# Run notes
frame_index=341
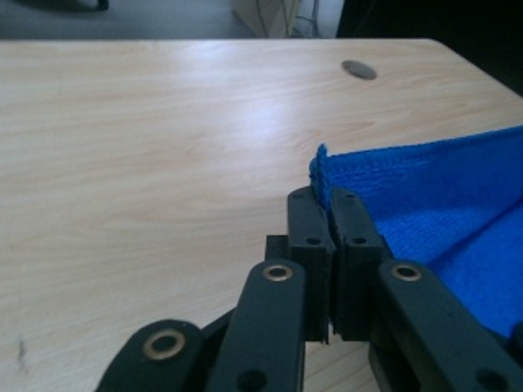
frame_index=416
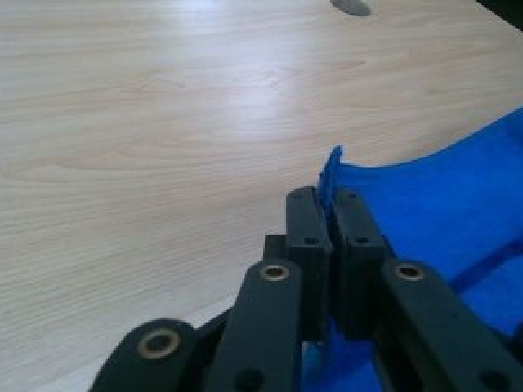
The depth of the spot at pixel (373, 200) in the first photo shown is 7in.
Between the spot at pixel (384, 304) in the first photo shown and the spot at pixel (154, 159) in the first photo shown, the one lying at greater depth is the spot at pixel (154, 159) in the first photo shown.
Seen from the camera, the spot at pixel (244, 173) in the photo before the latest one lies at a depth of 11in.
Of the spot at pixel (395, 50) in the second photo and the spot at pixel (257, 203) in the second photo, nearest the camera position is the spot at pixel (257, 203) in the second photo.
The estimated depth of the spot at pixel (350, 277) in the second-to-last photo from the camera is 3in.
